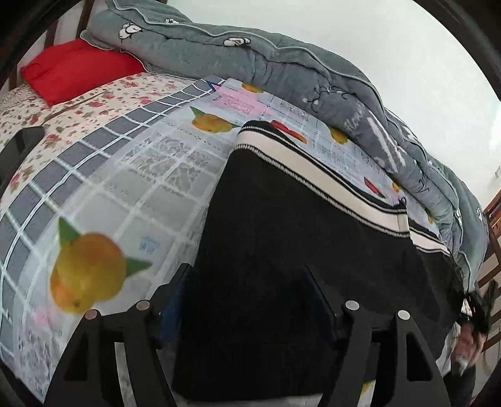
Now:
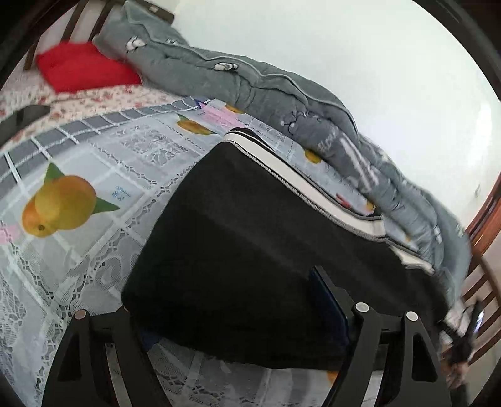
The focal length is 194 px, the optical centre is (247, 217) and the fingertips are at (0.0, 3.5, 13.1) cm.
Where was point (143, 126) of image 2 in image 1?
[154, 135]
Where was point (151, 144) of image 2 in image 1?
[168, 162]
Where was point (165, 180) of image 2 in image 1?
[195, 214]
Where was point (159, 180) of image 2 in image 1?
[187, 215]
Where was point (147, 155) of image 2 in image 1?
[167, 179]
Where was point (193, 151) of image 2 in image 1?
[217, 157]
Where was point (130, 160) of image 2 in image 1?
[149, 192]
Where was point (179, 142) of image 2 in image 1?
[200, 148]
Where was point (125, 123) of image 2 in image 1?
[133, 131]
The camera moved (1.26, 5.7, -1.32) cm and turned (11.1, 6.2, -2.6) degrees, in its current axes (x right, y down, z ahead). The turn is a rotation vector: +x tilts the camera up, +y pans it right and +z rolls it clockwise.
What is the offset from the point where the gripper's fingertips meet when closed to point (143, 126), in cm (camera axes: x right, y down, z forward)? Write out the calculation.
Same point in image 1: (154, 135)
Lens distortion: too large to triangulate
Depth ≈ 21.9 cm
Right of the camera ≈ -14.5 cm
Down from the camera ≈ -12.8 cm
Offset = (right, down, depth) - fingertips = (-14.5, -12.8, 21.9) - (0.0, 3.5, 13.1) = (-14.5, -16.3, 8.8) cm
If I closed now, would that point be between the fingertips? no
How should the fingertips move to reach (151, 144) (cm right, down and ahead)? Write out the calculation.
Same point in image 1: (168, 162)
Lens distortion: too large to triangulate
Depth ≈ 19.2 cm
Right of the camera ≈ -11.1 cm
Down from the camera ≈ -8.4 cm
Offset = (right, down, depth) - fingertips = (-11.1, -8.4, 19.2) - (0.0, 3.5, 13.1) = (-11.1, -11.9, 6.1) cm
If I closed now, would that point be between the fingertips? no
